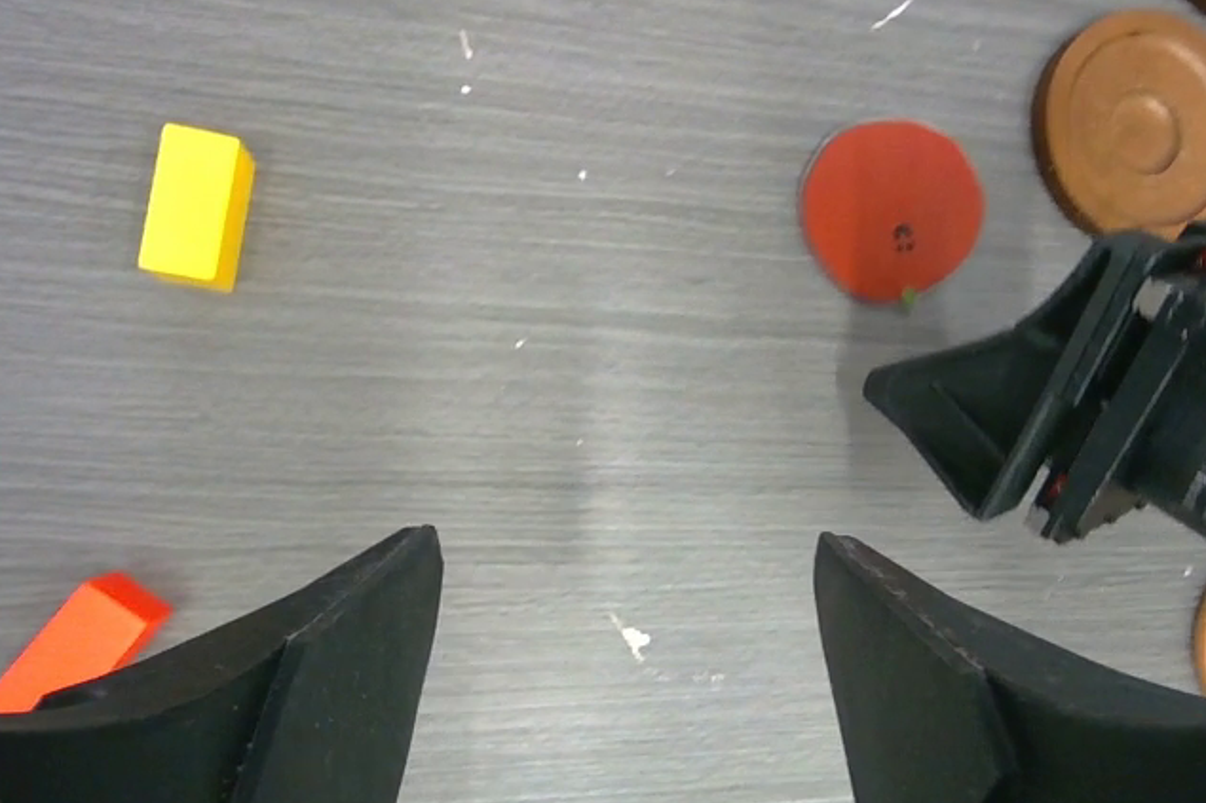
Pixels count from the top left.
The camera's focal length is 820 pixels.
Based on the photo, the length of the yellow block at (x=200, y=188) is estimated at 5.2 centimetres.
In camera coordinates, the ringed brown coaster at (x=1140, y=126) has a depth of 37.7 centimetres.
